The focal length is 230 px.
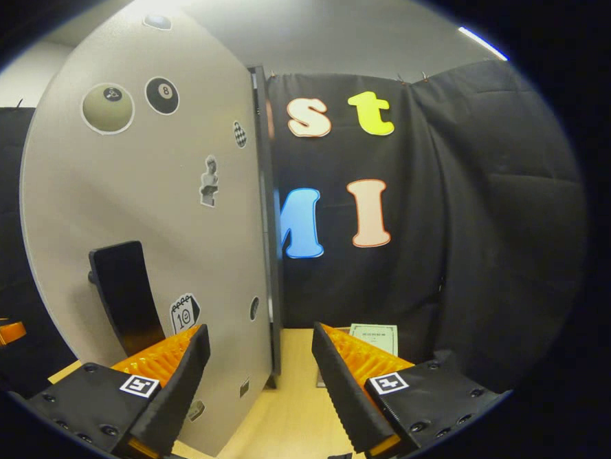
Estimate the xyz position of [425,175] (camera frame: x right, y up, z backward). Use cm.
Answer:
(49.3, 24.2, -76.5)

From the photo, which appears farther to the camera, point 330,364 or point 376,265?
point 376,265

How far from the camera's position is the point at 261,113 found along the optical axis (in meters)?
0.361

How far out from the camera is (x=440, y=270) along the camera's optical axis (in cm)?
70.3

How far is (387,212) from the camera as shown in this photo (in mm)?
937

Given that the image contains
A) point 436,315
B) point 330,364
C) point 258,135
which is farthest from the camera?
point 436,315

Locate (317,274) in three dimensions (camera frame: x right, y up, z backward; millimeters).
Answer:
(58, -232, -983)

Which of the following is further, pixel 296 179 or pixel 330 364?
pixel 296 179

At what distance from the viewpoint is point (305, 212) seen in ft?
3.152

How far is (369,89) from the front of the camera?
0.871 m

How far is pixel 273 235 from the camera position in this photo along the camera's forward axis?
404mm

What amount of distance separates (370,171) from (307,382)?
3.114 ft

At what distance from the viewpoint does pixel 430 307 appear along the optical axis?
711 mm

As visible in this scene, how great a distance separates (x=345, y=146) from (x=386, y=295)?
79.5 centimetres

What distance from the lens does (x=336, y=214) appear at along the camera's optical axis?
0.963 m

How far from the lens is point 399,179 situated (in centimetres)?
91.3

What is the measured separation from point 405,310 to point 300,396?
22.96 inches

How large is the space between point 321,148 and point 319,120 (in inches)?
6.65

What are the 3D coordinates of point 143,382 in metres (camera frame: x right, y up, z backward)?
(-0.059, -0.070, -0.048)

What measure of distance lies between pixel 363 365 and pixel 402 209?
3.004ft

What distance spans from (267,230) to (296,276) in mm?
622

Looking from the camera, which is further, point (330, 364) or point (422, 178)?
point (422, 178)

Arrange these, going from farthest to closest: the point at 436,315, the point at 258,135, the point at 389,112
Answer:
the point at 389,112
the point at 436,315
the point at 258,135
